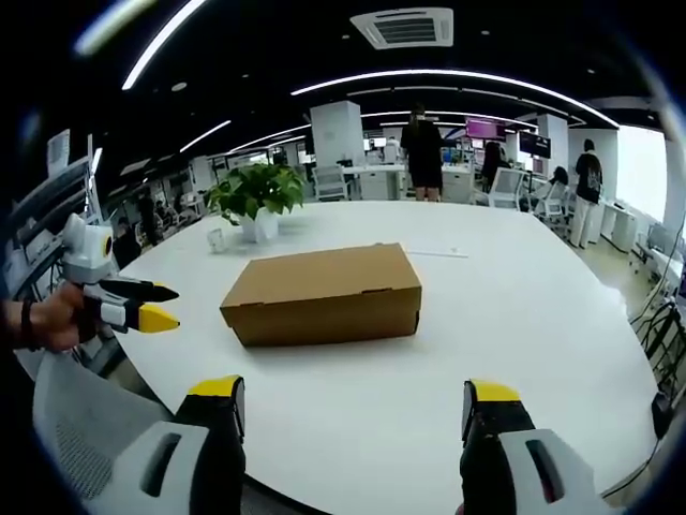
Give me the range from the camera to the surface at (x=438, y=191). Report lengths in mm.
It's 2649 mm away.
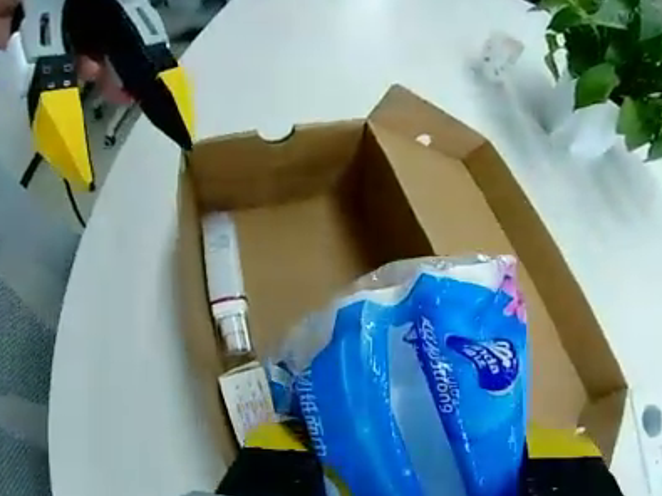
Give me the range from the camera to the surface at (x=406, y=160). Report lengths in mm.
It's 278 mm away.
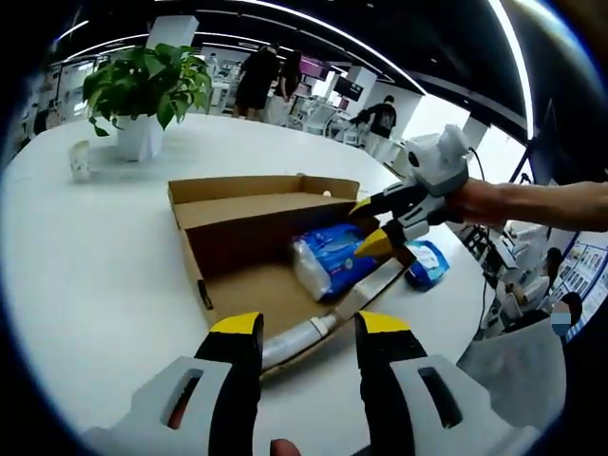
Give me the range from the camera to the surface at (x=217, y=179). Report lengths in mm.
It's 320 mm away.
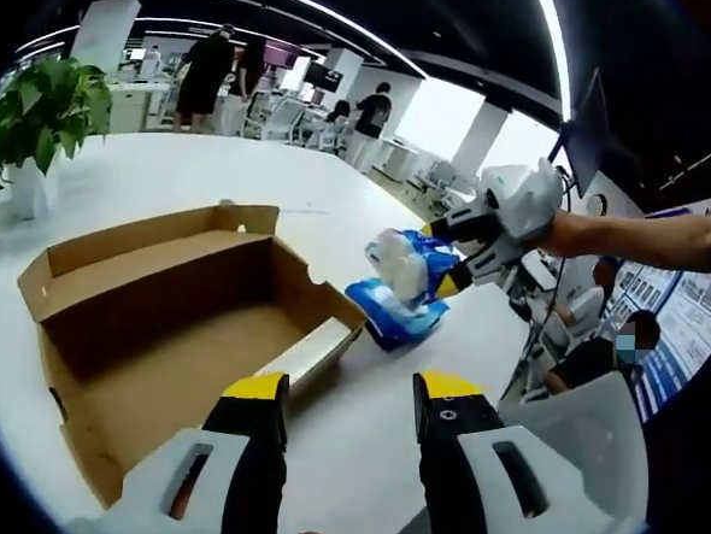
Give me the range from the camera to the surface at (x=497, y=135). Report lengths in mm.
It's 3836 mm away.
